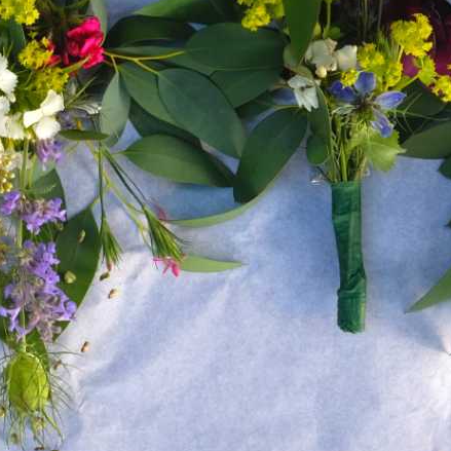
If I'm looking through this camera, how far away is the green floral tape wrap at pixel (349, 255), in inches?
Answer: Roughly 14.3 inches.
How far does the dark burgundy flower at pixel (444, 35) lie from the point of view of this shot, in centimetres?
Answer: Maybe 34.0 centimetres.
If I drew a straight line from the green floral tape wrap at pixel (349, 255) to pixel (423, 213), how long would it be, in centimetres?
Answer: It's about 3.2 centimetres.
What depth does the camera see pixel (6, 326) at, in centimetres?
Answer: 36.5 centimetres from the camera.
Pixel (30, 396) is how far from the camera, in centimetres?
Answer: Depth: 36.2 centimetres.
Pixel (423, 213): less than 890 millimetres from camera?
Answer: yes
